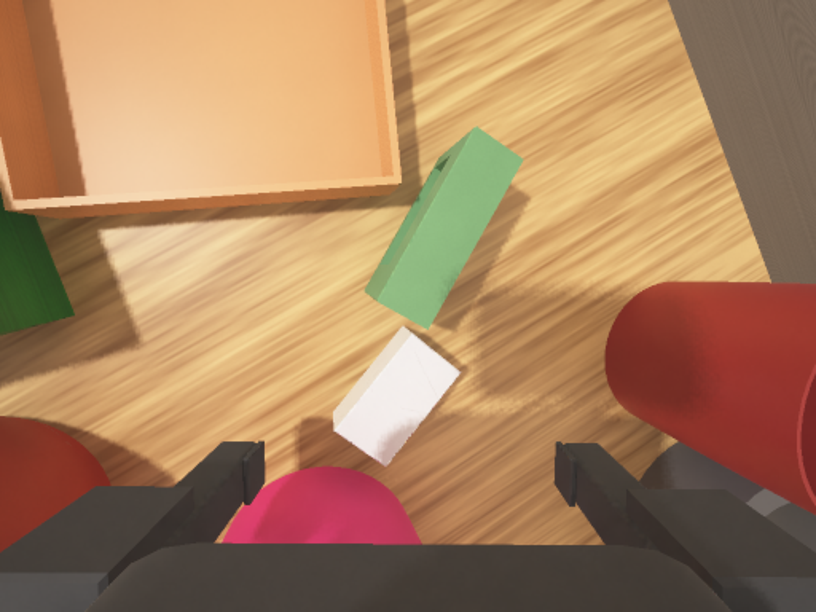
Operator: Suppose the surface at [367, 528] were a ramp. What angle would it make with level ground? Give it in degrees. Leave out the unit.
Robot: 87
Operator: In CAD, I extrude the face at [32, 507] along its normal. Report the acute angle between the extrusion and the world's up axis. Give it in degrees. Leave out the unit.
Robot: 88
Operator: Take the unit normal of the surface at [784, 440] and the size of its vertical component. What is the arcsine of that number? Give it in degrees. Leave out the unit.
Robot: 1
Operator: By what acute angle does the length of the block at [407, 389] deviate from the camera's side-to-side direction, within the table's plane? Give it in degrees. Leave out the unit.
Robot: 50
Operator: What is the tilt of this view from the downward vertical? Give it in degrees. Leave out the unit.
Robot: 13
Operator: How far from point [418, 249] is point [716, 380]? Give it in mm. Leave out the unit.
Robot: 117
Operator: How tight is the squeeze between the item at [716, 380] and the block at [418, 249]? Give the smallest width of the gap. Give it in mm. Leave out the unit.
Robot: 96
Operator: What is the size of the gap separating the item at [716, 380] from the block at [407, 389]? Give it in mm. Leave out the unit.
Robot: 83
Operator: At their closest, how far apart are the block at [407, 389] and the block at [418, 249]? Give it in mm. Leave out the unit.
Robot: 5
